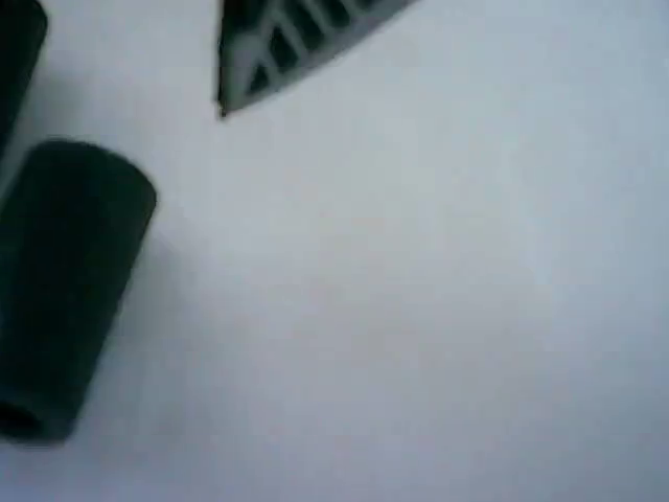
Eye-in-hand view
Estimate the camera's range to the spot at pixel [643, 76].
(a) 24.6 cm (b) 39.9 cm (c) 15.2 cm
Answer: (c)
how far away is the spot at pixel [538, 35] from the camera in this shot
(a) 14.9 cm (b) 7.9 cm (c) 4.2 cm
Answer: (a)
From this vantage point, how far off is the spot at pixel [554, 133]?
(a) 32.0 cm (b) 63.6 cm (c) 16.1 cm
Answer: (c)
